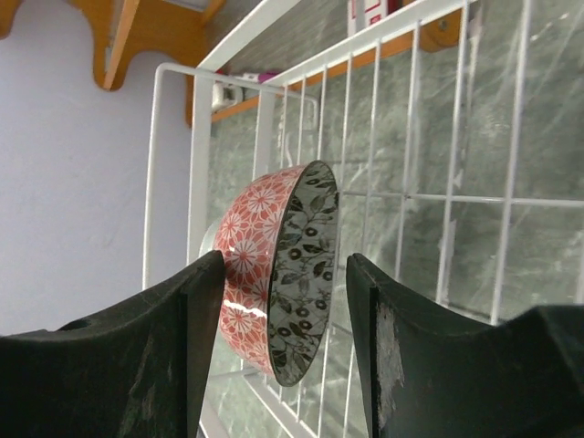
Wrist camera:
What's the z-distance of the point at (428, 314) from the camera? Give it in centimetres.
8.2 centimetres

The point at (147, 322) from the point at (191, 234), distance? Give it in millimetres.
218 millimetres

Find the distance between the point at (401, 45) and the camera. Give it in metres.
0.197 metres

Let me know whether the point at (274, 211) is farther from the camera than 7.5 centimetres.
Yes

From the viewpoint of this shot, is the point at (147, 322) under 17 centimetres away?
Yes

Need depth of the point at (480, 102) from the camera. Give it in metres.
0.192 metres

